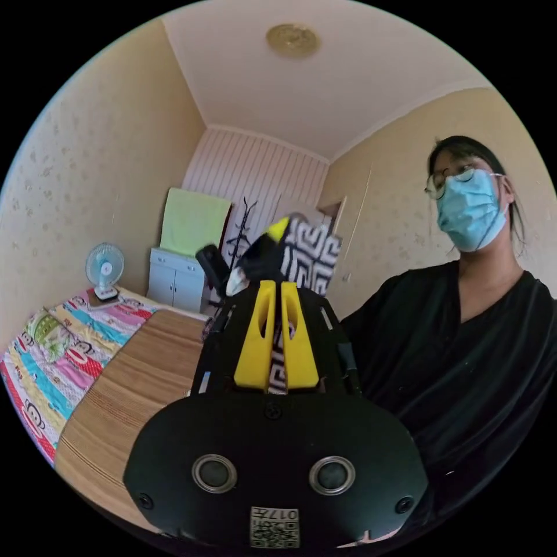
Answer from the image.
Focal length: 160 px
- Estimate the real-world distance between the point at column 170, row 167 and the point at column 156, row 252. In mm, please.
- 1259 mm
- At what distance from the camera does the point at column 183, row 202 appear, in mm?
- 1962 mm
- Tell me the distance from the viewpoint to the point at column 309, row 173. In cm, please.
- 250.7 cm
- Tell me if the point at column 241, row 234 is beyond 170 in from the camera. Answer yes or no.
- No
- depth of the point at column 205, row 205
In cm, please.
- 203.9 cm
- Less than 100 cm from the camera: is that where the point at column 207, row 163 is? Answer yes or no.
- No
